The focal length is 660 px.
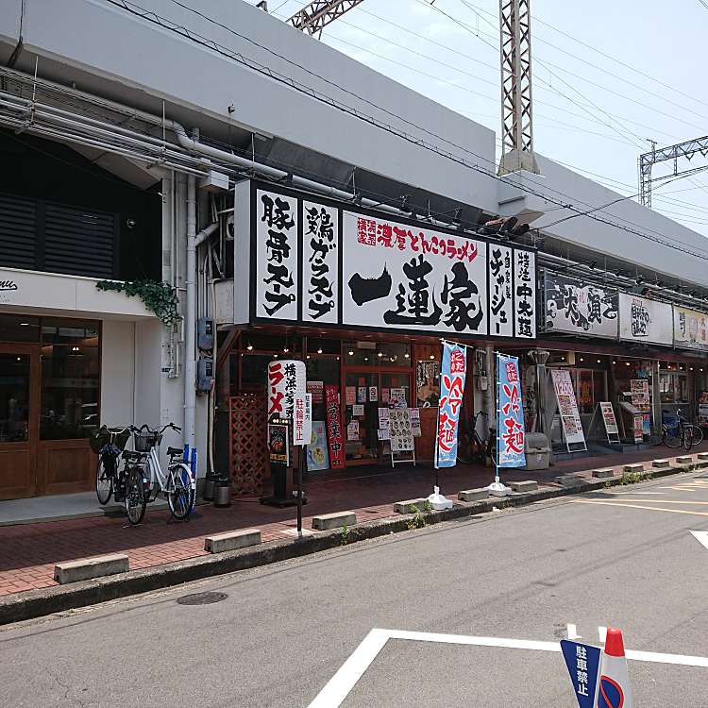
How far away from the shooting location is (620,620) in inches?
226

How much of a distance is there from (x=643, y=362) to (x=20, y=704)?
76.4 feet

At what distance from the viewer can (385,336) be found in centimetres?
1387

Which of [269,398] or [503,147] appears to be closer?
[269,398]

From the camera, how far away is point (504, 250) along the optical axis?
1557 cm

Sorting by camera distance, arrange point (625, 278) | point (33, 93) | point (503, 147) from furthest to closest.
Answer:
point (625, 278) → point (503, 147) → point (33, 93)

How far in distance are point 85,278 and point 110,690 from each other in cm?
741

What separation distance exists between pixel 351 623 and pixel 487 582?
75.6 inches

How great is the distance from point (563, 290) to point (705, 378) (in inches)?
609

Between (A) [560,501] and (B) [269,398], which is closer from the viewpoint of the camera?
(B) [269,398]

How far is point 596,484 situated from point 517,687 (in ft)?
36.4

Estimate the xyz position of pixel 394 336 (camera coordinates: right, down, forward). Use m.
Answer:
(0.83, -0.36, 13.77)

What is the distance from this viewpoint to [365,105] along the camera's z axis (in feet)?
47.9

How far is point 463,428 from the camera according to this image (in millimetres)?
17484

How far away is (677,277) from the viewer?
25.8 m

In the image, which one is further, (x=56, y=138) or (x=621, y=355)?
(x=621, y=355)

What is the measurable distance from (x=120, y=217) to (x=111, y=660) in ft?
27.0

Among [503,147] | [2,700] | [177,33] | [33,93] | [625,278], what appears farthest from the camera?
[625,278]

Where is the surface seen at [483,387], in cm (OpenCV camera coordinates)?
(344, 89, 1758)

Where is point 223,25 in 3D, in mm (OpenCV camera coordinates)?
(-2349, -5894, 11922)

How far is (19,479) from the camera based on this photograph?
10.7 m

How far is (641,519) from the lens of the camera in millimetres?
10555

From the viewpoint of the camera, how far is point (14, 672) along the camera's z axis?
4.92m
